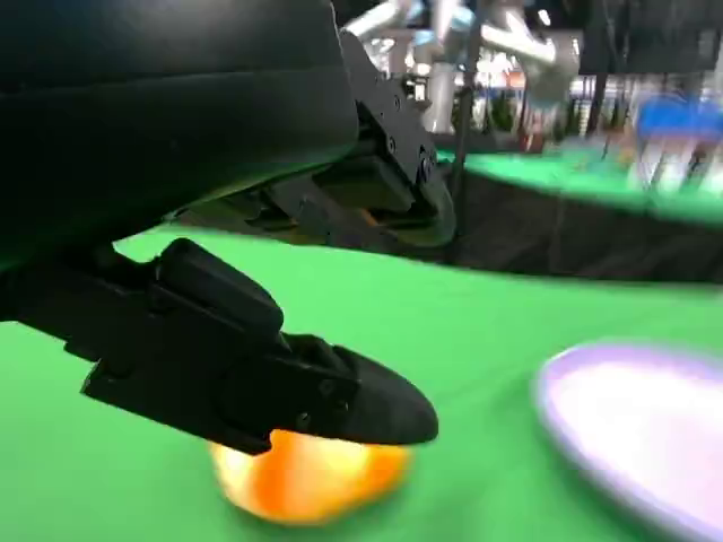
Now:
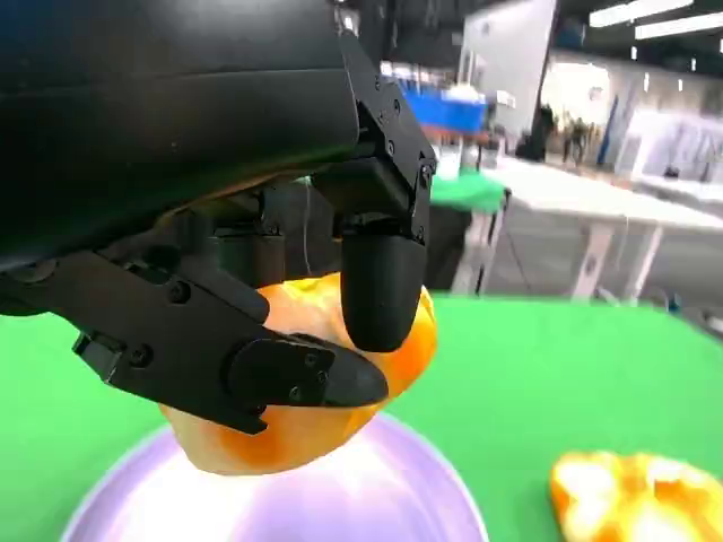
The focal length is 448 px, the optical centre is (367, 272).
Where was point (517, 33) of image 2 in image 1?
out of view
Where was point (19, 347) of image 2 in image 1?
[401, 294]
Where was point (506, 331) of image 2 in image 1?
out of view
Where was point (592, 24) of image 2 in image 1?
out of view
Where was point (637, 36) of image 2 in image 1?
out of view
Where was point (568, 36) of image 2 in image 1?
out of view
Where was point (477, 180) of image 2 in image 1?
out of view
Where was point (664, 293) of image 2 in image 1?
out of view
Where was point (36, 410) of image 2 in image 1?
[439, 333]
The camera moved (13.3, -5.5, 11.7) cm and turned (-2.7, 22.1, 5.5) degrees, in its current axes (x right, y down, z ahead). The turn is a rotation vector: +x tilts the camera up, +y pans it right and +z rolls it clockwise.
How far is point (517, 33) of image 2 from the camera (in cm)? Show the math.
Match in image 1: out of view, so can't triangulate
Depth ≈ 127.8 cm
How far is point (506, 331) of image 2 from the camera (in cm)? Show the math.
Match in image 1: out of view, so can't triangulate
Depth ≈ 49.0 cm
